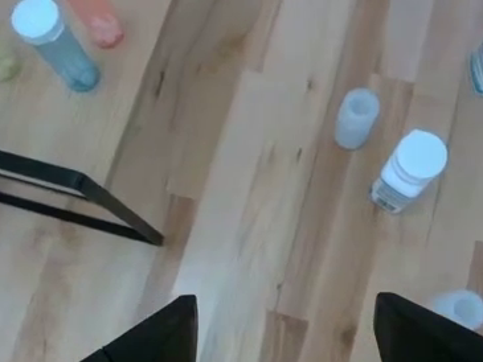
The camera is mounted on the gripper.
If the small white-capped bottle seen at <357, 114> is handed over to where the orange-bodied bottle seen at <99, 17> sits, which way does it travel in the image, right or left?
A: left
B: right
A
Could the gripper sweep through the whole right half of the photo and hit the orange-bodied bottle seen at <99, 17>?
A: yes
B: no
B
With one ping from a sonar on the camera, would it pick up the echo off the cap seen at <37, 19> before the one off the small white-capped bottle seen at <357, 114>?
A: no
B: yes
B
If some code reports x(the small white-capped bottle seen at <357, 114>) > x(the cap seen at <37, 19>) for this photo, which way across the image, right or left, does its x-axis run?
A: right
B: left
A
If the small white-capped bottle seen at <357, 114> gets picked up only if it is not closer to the camera than the cap seen at <37, 19>, does the small white-capped bottle seen at <357, 114> get picked up?
A: yes
B: no
A
